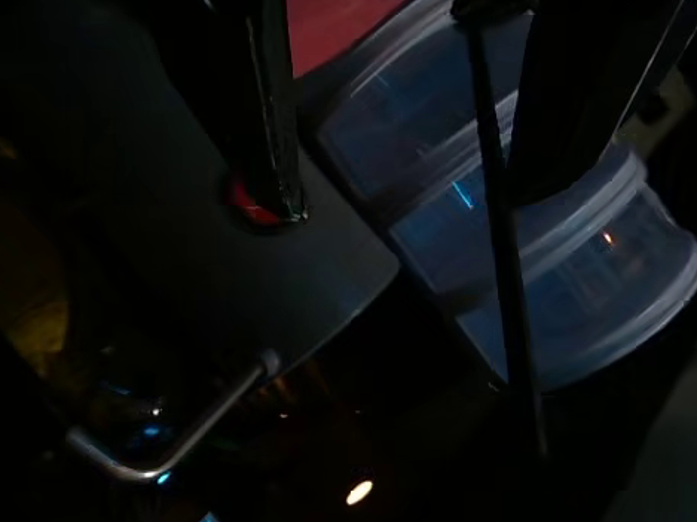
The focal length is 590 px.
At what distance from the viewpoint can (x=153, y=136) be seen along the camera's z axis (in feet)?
1.020

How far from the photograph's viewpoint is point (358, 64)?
1.500 feet

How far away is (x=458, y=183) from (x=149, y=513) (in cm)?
34.8

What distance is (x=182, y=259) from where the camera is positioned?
31.9 cm

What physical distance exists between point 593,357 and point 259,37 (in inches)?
18.32

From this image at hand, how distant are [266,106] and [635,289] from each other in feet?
1.556

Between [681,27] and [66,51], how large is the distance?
316mm

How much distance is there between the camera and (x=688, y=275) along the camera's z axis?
46.0 centimetres

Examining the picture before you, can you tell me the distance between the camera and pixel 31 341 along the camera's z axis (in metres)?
0.381

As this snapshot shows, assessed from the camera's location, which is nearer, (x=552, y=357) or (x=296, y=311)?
(x=296, y=311)

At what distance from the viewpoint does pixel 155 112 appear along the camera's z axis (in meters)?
0.312

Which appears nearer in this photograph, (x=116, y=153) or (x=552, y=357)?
(x=116, y=153)

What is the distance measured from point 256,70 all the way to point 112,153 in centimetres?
27.2

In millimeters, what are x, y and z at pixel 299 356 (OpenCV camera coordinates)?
(-27, 52, 320)

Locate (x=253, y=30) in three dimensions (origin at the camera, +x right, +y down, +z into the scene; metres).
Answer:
(-0.010, -0.025, 0.065)

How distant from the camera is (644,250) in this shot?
1.585ft

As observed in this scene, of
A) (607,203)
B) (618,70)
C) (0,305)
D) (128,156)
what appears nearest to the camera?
(618,70)

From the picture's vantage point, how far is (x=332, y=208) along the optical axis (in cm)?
34.9

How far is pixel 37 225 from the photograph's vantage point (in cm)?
41.4

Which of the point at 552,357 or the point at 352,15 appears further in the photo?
the point at 552,357

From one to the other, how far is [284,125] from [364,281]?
26.2 centimetres

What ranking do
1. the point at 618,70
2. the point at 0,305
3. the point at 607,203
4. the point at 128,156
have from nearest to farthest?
the point at 618,70 → the point at 128,156 → the point at 0,305 → the point at 607,203

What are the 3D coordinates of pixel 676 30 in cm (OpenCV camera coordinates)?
(3.7, -2.6, 6.6)
